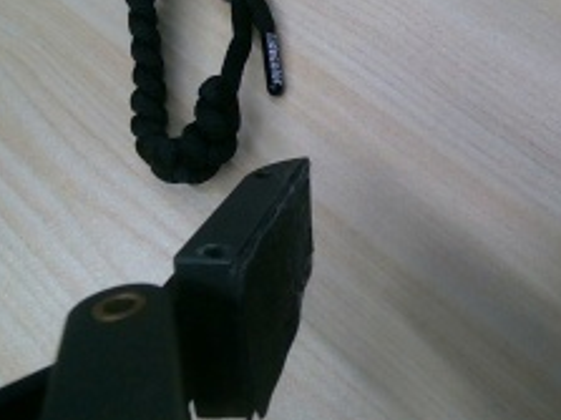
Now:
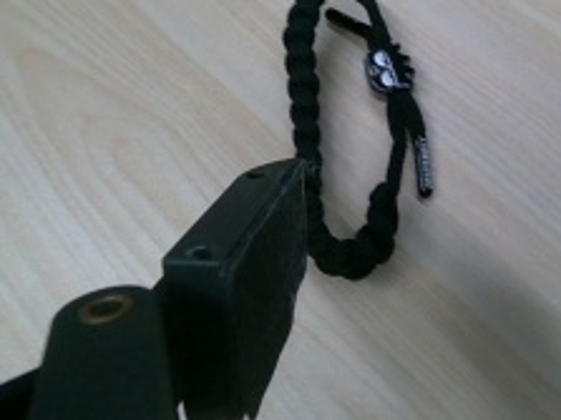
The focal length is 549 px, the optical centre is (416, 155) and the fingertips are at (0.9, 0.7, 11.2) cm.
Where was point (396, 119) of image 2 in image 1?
[240, 16]
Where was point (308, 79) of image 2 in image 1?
out of view
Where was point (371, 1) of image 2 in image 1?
out of view
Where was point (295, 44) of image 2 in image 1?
out of view
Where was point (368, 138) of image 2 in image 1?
[205, 34]
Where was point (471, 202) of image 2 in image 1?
[328, 98]
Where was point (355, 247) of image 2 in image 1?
[182, 146]
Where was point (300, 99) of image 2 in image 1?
[136, 5]
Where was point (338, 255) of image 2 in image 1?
[165, 156]
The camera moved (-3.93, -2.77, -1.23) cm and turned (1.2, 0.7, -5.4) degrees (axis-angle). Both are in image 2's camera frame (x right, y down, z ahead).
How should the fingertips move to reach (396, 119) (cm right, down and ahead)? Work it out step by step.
Match in image 1: (240, 16)
Lens distortion: small
With the camera's turn undone = (240, 16) rotated by (-1.2, -0.7, 5.4) degrees = (247, 11)
Disparity in x = 247 - 396 = -149 px
Pixels from centre = 247 - 416 = -169 px
Depth = (focal length * move right - pixels from centre * move ahead) / disparity = (549 * (-3.93) - (-169) * (-1.23)) / (-149) = (-2157.57 - 207.87) / (-149) = -2365.44 / (-149) = 15.9 cm
Right of the camera = (x - centre x) * depth / focal length = (396 - 416) * 15.9 / 549 = -0.6 cm
Down from the camera = (y - centre y) * depth / focal length = (119 - 155) * 15.9 / 549 = -1.0 cm
From the fingertips = (right, down, depth) - fingertips = (-0.6, -1.0, 15.9) - (0.9, 0.7, 11.2) = (-1.5, -1.7, 4.7) cm
Would the fingertips close on that exact spot? no
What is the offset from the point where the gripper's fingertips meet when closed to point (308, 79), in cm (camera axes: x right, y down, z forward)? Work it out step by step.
Match in image 1: out of view, so can't triangulate
Estimated depth: about 15.5 cm
Right of the camera = (x - centre x) * depth / focal length = (308 - 416) * 15.5 / 549 = -3.0 cm
Down from the camera = (y - centre y) * depth / focal length = (79 - 155) * 15.5 / 549 = -2.1 cm
From the fingertips = (right, down, depth) - fingertips = (-3.0, -2.1, 15.5) - (0.9, 0.7, 11.2) = (-3.9, -2.8, 4.3) cm
Would the fingertips close on that exact spot? no
